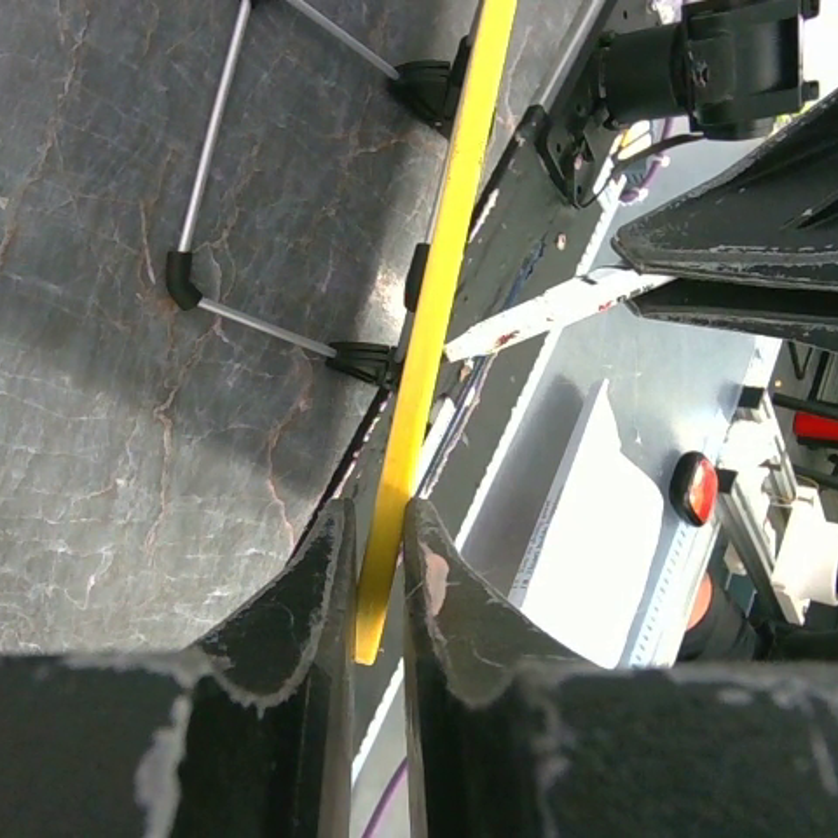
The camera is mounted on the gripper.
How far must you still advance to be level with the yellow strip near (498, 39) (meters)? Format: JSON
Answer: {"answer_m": 0.069}
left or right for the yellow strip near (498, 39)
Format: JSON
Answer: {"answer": "right"}
